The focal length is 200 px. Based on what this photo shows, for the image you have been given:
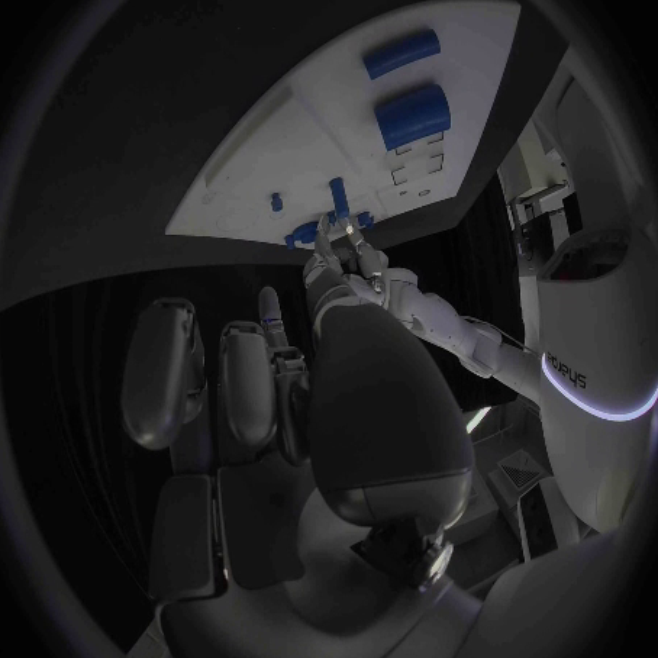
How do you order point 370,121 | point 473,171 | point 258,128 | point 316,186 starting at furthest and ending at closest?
point 473,171 > point 316,186 > point 370,121 > point 258,128

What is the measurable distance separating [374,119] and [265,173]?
111mm

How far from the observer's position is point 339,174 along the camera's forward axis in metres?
0.196

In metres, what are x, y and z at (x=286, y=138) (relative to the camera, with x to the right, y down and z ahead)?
(-0.032, -0.122, 0.124)

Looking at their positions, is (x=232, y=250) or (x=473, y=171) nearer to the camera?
(x=473, y=171)

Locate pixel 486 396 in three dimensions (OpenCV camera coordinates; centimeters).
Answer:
(119.7, 40.4, 117.1)

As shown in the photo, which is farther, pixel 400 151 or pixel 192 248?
pixel 192 248

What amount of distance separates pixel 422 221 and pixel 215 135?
0.551 m

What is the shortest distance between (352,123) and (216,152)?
12.4 cm

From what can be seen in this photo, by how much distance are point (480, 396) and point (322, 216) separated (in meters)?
1.558

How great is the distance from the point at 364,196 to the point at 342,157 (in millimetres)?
132

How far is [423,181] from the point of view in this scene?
0.259 m

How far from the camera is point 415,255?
1.262 metres

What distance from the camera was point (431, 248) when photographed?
1.233m

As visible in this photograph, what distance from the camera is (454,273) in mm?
1213

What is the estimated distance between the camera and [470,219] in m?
1.134

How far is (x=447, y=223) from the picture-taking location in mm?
576

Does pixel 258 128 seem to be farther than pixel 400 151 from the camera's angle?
No

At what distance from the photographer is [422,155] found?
175 mm

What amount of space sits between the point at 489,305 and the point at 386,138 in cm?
150.8

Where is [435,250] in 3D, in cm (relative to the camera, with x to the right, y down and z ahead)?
(76.1, -44.6, 122.8)

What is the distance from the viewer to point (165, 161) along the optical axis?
0.106 meters

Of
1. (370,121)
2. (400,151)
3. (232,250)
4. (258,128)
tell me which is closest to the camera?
(258,128)
